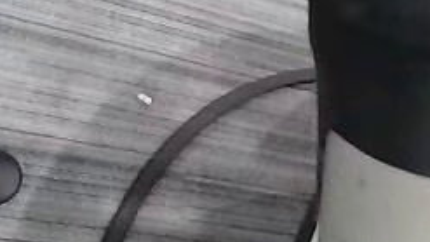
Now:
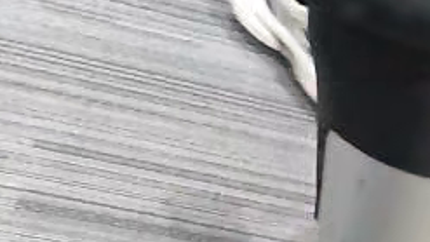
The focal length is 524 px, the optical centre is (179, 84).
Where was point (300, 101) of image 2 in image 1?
out of view
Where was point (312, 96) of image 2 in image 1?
out of view
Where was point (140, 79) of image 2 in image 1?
out of view
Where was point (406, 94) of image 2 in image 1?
on the gripper
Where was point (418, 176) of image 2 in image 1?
on the gripper
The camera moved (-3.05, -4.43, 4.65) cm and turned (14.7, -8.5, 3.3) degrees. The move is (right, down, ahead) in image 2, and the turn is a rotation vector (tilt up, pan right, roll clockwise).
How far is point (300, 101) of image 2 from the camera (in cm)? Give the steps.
Match in image 1: out of view, so can't triangulate
Depth by eye ≈ 65.9 cm
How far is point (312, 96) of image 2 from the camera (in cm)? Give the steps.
Match in image 1: out of view, so can't triangulate
Depth by eye ≈ 66.4 cm
